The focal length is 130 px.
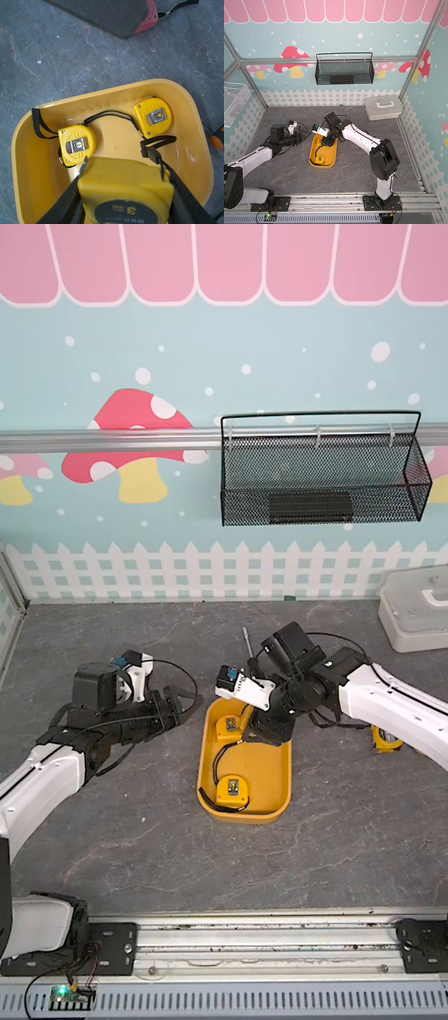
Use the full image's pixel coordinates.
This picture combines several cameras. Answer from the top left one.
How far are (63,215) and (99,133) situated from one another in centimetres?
16.2

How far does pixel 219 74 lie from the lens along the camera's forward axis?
0.213 meters

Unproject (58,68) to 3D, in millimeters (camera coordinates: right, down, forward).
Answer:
(-98, -77, 249)

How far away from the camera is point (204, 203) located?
0.477 ft

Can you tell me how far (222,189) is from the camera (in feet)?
0.647

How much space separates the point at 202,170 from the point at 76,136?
188 mm

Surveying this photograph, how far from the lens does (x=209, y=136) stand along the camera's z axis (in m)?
0.205

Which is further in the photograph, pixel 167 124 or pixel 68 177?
pixel 68 177

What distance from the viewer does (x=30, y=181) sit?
0.184 m

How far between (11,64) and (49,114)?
149 millimetres

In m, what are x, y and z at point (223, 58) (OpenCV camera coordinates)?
(0.212, -0.094, 0.214)

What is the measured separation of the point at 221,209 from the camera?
19.5cm

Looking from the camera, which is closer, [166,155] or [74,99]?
[74,99]

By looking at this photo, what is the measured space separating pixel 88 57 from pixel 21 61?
0.428 ft

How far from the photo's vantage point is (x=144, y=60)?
23.1 centimetres

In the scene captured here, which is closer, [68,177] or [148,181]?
[148,181]

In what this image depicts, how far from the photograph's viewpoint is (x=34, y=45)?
0.849 ft
